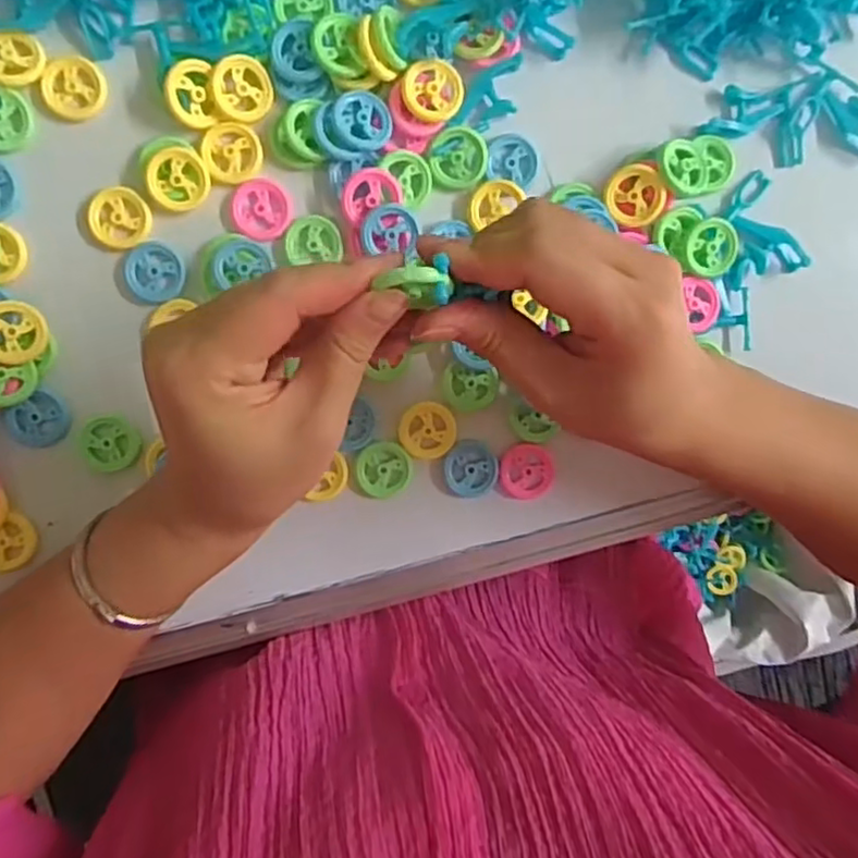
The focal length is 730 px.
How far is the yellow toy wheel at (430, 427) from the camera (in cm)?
37.5
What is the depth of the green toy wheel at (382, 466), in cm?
37.8
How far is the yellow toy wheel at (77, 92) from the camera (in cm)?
34.8
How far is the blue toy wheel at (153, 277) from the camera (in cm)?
35.8
